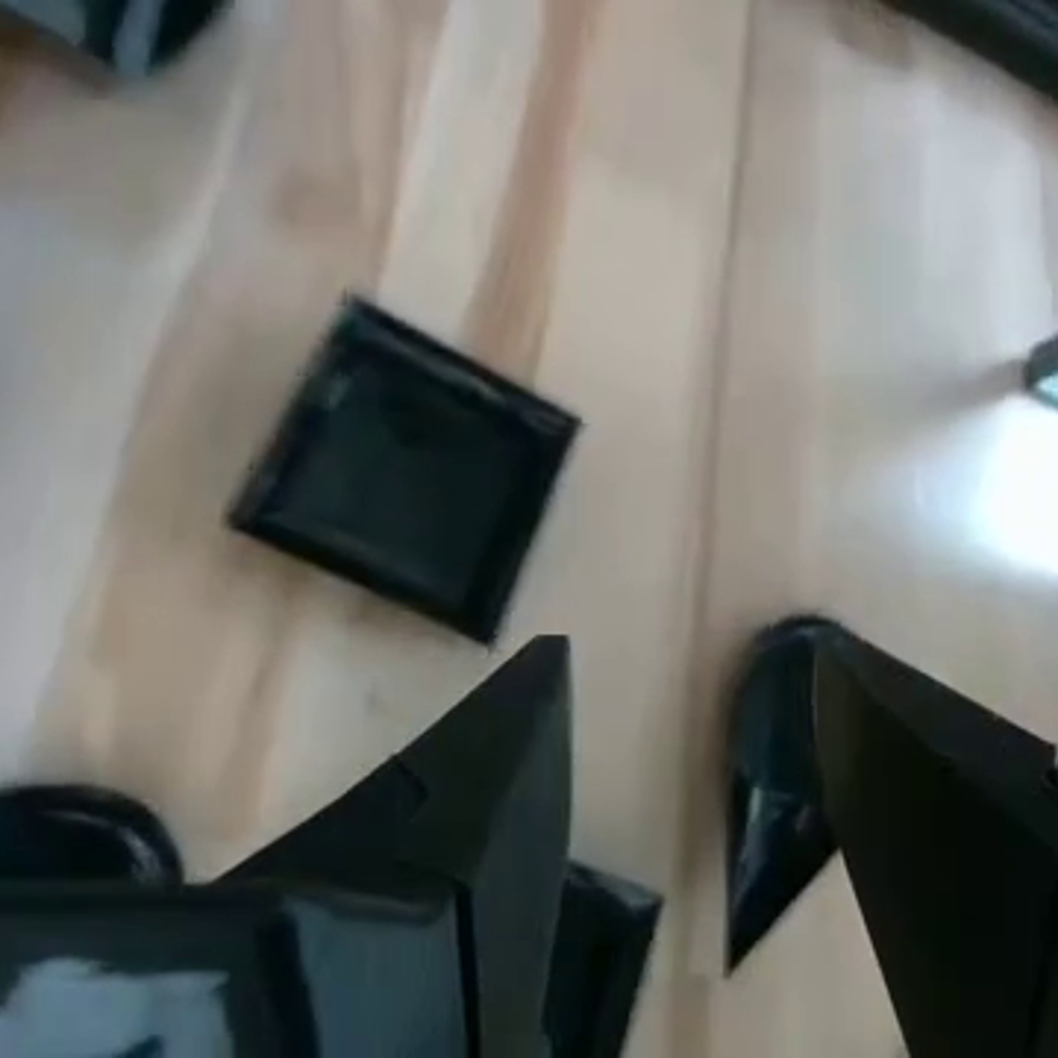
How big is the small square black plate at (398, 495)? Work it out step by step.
Physical span ≈ 6.0 cm
Opposite edges: (290, 409), (534, 531)
Span in the image = √((534 - 290)² + (531 - 409)²) = 273 px
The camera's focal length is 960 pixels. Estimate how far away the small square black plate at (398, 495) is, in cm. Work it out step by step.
Distance from the camera = focal length · physical span / span in the image = 960 · 6.0 / 273 = 21.1 cm
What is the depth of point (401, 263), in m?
0.241
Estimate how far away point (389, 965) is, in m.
0.043
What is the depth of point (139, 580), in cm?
19.4
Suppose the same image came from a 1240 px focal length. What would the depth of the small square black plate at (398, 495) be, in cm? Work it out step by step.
Distance from the camera = focal length · physical span / span in the image = 1240 · 6.0 / 273 = 27.3 cm
